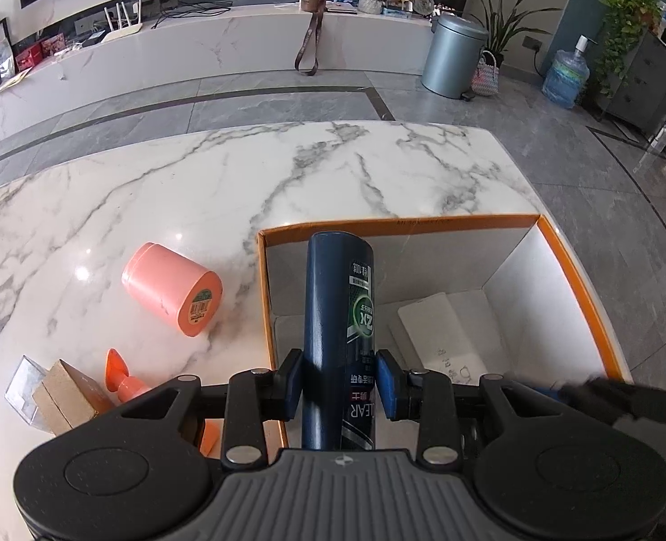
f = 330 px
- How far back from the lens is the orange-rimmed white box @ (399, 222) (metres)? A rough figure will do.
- 0.21 m
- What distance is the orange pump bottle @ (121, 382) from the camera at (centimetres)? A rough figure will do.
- 21 cm
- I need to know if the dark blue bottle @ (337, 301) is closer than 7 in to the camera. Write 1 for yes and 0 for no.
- 1
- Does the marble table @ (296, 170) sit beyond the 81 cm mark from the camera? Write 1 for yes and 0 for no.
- 0
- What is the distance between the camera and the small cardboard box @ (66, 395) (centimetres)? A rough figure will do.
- 17 cm
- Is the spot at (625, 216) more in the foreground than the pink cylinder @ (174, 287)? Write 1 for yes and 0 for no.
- 0
